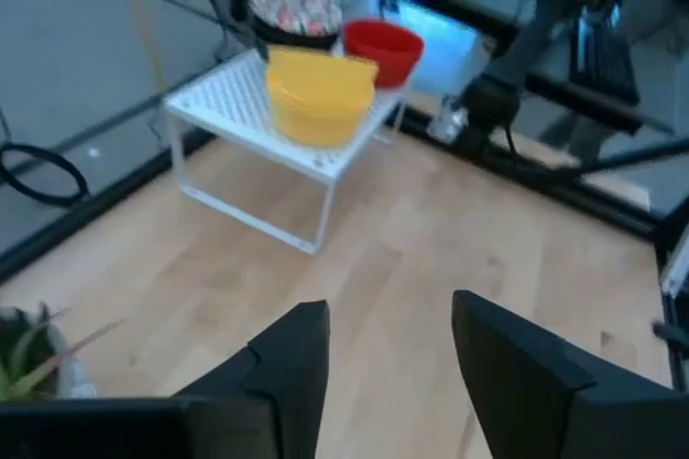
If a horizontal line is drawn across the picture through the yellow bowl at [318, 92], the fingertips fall below it.
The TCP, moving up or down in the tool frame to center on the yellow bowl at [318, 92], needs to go 4.8 centimetres up.
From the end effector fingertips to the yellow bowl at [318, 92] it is 34.4 centimetres.
